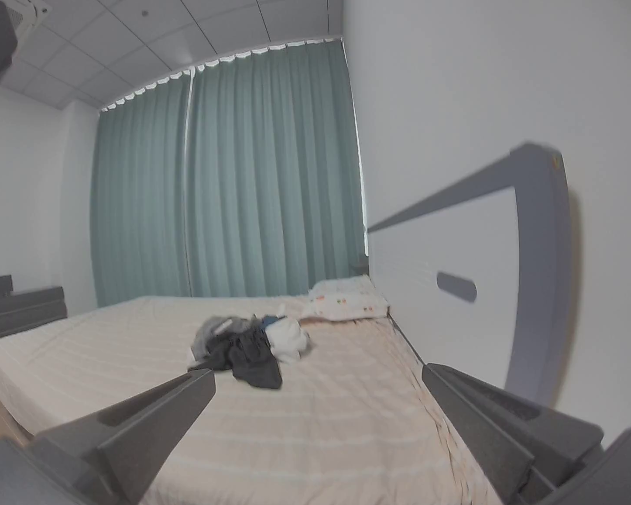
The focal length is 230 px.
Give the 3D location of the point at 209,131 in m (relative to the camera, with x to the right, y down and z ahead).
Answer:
(-1.064, -1.227, 1.999)

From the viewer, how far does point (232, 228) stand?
2.04m

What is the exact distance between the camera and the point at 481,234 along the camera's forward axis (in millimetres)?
295

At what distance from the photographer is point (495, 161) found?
0.24 metres

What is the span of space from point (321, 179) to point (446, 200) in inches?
65.52

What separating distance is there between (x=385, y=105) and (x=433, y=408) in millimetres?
1012

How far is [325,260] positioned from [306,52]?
2.17 metres

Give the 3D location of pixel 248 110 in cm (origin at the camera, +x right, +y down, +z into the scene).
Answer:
(-65.4, -139.9, 196.5)

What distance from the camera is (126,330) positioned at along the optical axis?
0.92m

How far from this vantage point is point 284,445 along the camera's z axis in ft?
1.10

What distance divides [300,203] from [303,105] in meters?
0.96

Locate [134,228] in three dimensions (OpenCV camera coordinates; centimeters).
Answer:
(-204.3, -28.4, 212.4)

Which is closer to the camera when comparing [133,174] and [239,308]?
[239,308]

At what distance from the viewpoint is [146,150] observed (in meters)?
2.06

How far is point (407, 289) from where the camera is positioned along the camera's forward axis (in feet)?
2.30

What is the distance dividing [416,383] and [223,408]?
0.48m

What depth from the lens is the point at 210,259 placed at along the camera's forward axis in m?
2.07

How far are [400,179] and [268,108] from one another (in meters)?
1.83

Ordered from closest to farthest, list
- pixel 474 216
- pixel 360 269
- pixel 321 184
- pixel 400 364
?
pixel 474 216 < pixel 400 364 < pixel 360 269 < pixel 321 184

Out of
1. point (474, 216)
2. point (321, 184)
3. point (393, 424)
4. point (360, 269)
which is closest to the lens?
point (474, 216)

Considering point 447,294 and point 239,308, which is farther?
point 239,308

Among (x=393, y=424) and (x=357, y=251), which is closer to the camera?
(x=393, y=424)

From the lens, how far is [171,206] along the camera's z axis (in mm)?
2070
